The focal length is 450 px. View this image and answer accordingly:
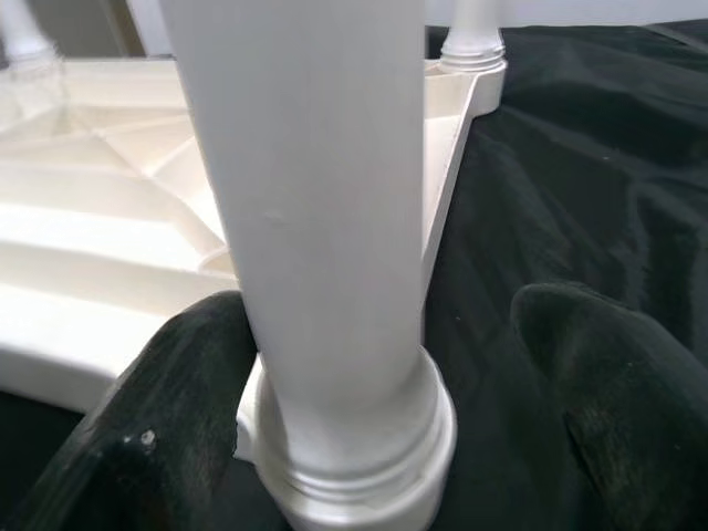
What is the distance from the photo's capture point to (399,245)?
70 mm

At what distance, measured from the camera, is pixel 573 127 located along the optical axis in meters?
0.31

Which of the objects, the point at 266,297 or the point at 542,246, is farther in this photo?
the point at 542,246

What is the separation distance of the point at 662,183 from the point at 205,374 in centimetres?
26.5

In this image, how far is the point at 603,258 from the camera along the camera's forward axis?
196mm

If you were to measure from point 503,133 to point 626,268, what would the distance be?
0.15 meters

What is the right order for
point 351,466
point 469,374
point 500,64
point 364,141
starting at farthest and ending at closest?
point 500,64 → point 469,374 → point 351,466 → point 364,141

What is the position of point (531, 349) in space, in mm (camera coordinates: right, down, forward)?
(37, 19, 94)

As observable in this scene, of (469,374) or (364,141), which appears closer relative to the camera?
(364,141)

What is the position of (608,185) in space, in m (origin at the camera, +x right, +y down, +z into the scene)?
(0.140, -0.041, 0.245)

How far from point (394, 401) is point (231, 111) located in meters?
0.06

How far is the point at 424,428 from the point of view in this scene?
91mm

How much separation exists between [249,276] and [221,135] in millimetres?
23

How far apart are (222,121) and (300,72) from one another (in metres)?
0.01

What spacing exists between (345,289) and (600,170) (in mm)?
246

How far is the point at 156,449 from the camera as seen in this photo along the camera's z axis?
57mm

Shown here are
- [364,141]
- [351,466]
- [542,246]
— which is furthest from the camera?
[542,246]

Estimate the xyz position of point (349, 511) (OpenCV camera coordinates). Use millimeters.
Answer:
(-1, 48, 85)

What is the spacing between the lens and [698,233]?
0.20 meters

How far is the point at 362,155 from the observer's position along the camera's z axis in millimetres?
61

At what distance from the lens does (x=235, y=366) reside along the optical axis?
0.08 m

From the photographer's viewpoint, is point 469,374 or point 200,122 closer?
point 200,122

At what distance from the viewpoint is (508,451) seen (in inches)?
4.63
